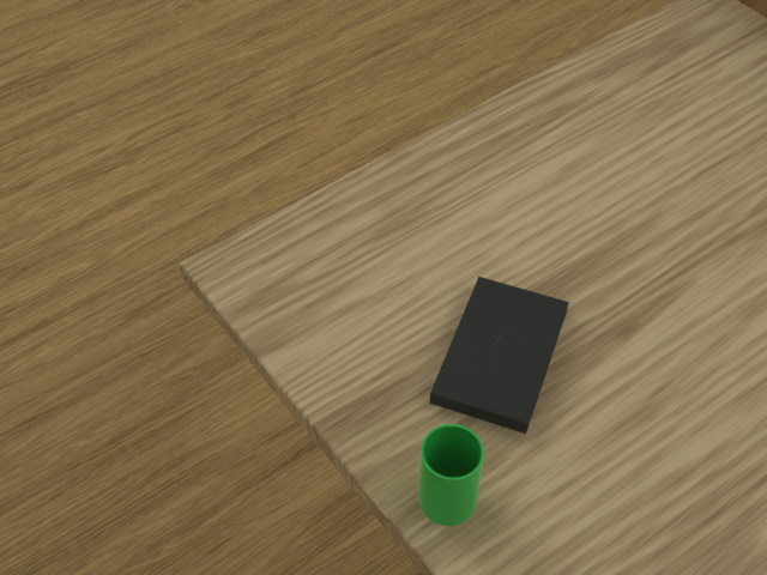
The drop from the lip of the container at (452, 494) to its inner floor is 7.7 cm.
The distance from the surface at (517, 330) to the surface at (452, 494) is 21.2 cm.
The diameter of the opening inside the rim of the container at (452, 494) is 4.7 cm.
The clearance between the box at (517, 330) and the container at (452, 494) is 6.1 cm.
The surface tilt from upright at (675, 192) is 90°.
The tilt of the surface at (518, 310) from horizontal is 0°.
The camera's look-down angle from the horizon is 51°.
